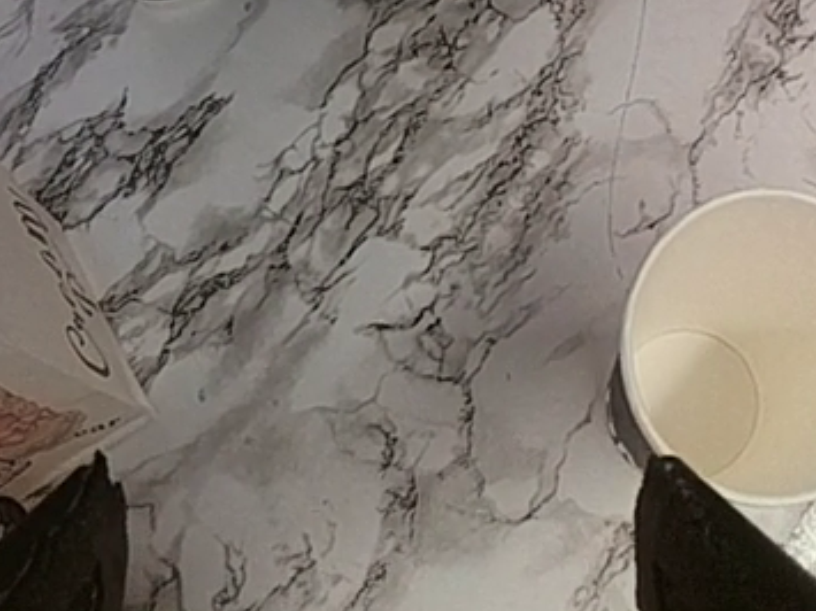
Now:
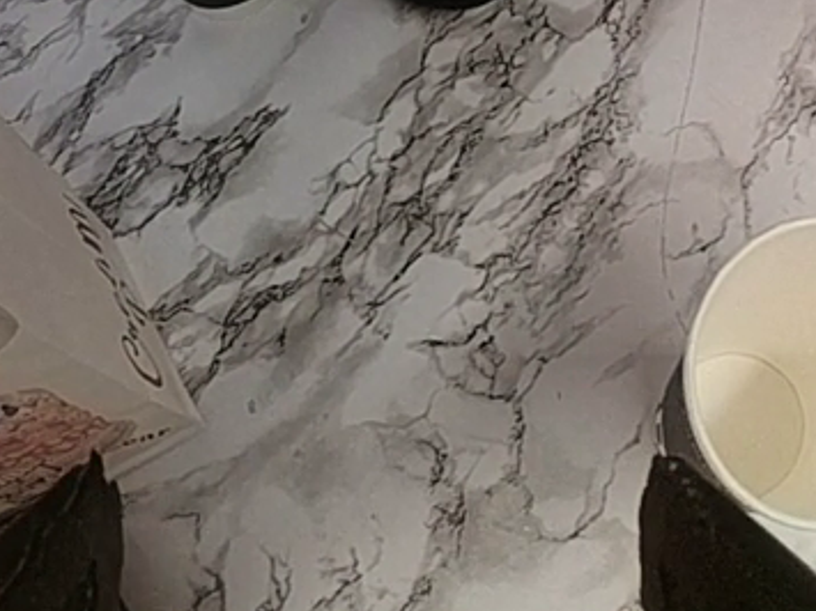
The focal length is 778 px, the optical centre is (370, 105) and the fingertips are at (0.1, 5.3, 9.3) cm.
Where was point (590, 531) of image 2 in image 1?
[544, 512]
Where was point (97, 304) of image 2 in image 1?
[41, 295]
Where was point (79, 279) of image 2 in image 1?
[22, 270]
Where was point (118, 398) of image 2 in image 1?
[65, 389]
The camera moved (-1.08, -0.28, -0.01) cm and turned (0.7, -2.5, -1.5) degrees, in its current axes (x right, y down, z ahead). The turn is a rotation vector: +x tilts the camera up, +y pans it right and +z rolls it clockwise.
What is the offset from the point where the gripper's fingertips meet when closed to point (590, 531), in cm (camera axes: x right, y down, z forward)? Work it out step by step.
Same point in image 1: (544, 512)
Lens distortion: too large to triangulate
Estimated depth: about 25.5 cm
Right of the camera: about 8.3 cm
Down from the camera: about 16.1 cm
Offset = (right, down, depth) - fingertips = (8.3, 16.1, 25.5) - (0.1, 5.3, 9.3) = (8.2, 10.8, 16.2) cm
Would the fingertips close on that exact spot? no
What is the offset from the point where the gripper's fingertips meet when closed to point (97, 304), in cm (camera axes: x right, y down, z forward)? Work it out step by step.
Same point in image 1: (41, 295)
Lens distortion: too large to triangulate
Estimated depth: about 24.9 cm
Right of the camera: about -9.3 cm
Down from the camera: about 6.8 cm
Offset = (right, down, depth) - fingertips = (-9.3, 6.8, 24.9) - (0.1, 5.3, 9.3) = (-9.4, 1.5, 15.6) cm
Would the fingertips close on that exact spot? no
